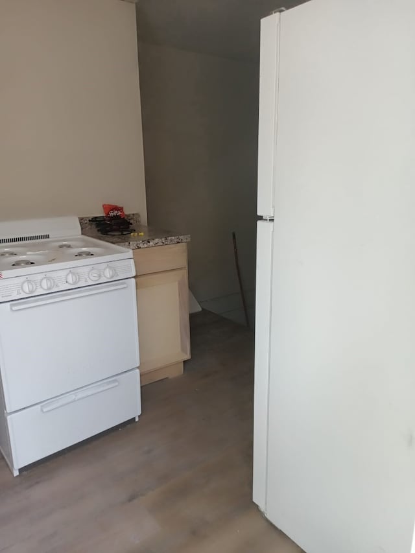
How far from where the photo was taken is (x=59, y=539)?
4.82ft

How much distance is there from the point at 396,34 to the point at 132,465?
1806 mm

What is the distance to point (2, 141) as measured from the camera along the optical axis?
2.24 metres

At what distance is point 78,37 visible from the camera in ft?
7.86

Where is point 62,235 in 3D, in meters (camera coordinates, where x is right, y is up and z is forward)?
(-0.83, 0.23, 2.38)

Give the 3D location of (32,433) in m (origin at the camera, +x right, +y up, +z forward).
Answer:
(-0.74, -0.67, 1.77)

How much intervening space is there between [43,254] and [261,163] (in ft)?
3.87

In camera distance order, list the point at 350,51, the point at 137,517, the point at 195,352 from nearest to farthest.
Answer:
the point at 350,51, the point at 137,517, the point at 195,352

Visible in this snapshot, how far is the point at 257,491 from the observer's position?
1542mm

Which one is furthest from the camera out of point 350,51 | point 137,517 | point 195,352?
point 195,352

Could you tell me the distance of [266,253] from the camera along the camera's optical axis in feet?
4.38

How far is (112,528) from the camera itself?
4.96ft

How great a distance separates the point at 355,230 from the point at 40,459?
1.65 metres

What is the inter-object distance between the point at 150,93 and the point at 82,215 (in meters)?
1.38

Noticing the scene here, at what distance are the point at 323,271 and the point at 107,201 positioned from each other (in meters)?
1.86

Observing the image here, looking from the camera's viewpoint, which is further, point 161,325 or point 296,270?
point 161,325

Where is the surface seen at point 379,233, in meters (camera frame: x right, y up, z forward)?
(0.42, 0.11, 1.02)

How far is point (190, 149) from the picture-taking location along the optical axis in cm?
371

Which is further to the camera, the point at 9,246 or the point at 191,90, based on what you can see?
the point at 191,90

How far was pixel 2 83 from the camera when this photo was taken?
7.20 feet

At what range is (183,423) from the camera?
213 centimetres

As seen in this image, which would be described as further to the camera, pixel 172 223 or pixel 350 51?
pixel 172 223

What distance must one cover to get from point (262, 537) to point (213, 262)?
2.80 metres
